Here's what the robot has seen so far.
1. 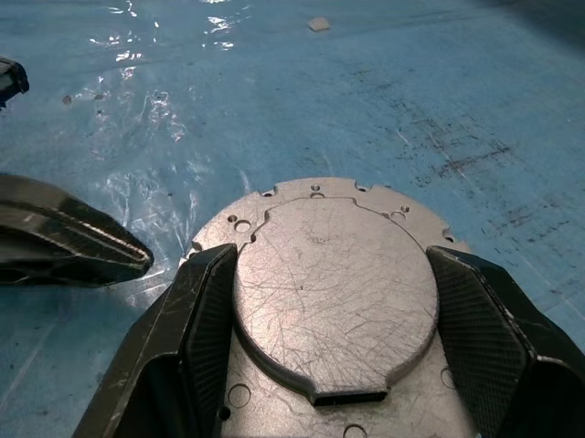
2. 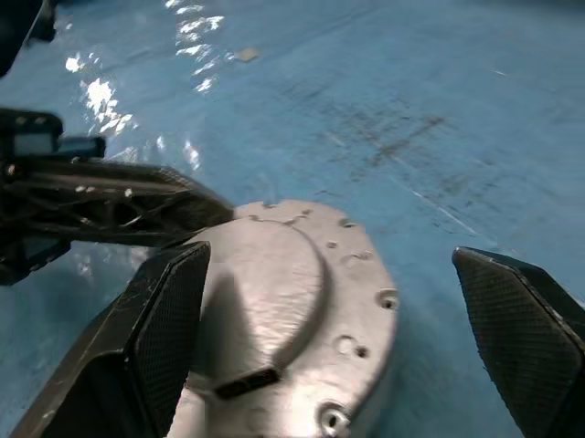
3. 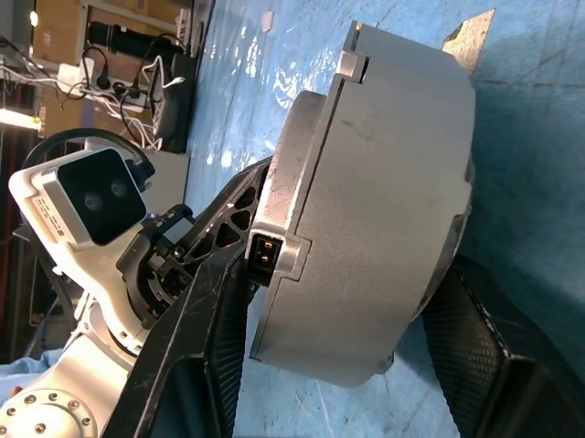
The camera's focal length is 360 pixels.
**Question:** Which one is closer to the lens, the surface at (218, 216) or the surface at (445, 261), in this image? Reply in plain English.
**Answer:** Pretty sure it's the surface at (445, 261).

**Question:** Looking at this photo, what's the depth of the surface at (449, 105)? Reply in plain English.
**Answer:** Roughly 74 millimetres.

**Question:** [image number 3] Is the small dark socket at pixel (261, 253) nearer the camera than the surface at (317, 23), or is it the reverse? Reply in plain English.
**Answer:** The small dark socket at pixel (261, 253) is closest.

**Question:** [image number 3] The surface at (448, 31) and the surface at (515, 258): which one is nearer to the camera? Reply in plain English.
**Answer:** The surface at (515, 258) is nearer.

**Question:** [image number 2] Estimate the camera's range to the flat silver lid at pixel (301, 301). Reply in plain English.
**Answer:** It's 94 millimetres away.

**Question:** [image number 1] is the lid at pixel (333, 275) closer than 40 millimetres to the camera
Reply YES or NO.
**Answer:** NO

